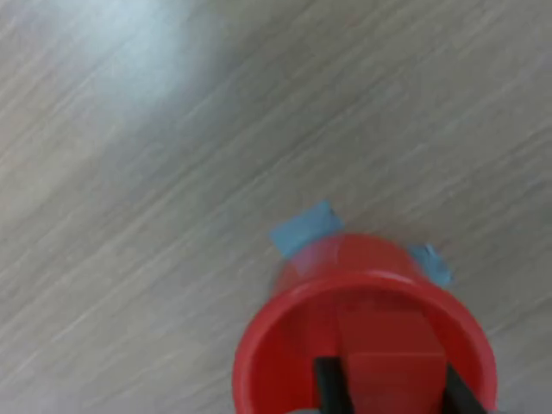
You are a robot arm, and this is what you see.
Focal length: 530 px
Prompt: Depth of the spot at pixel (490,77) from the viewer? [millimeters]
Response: 231

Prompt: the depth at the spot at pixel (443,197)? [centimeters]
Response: 24.7

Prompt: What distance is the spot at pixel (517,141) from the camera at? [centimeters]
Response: 23.7

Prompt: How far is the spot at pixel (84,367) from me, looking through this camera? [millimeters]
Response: 286

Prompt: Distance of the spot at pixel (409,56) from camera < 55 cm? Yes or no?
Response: yes

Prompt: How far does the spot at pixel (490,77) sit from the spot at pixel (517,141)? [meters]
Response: 0.031

